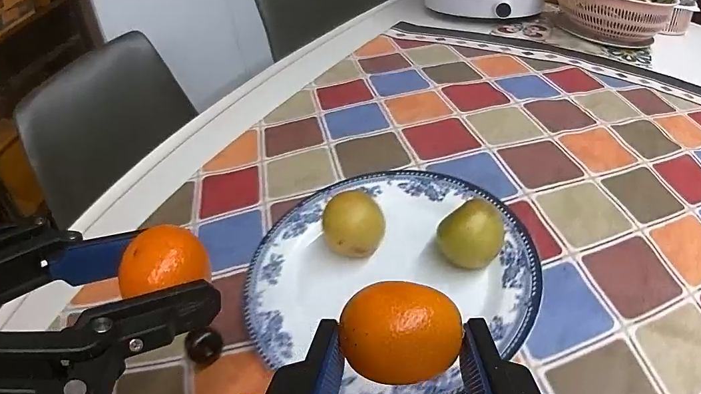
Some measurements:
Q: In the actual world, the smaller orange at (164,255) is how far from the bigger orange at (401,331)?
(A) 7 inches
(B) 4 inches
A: B
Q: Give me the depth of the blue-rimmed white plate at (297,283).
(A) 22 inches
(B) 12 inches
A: B
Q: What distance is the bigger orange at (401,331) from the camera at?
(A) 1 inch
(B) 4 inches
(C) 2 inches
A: B
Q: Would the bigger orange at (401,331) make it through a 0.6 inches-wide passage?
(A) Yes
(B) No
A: B
